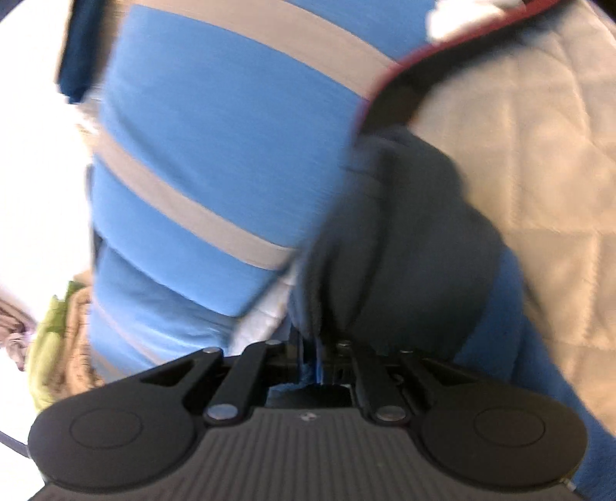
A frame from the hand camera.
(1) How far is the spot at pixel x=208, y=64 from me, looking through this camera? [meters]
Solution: 0.186
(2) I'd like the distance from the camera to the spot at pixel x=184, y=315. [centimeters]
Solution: 43.2
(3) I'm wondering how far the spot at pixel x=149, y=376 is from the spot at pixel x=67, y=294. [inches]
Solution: 46.5
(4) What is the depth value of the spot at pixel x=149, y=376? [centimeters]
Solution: 6.6
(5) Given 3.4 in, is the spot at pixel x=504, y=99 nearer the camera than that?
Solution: no
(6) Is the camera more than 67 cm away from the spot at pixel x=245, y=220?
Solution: no
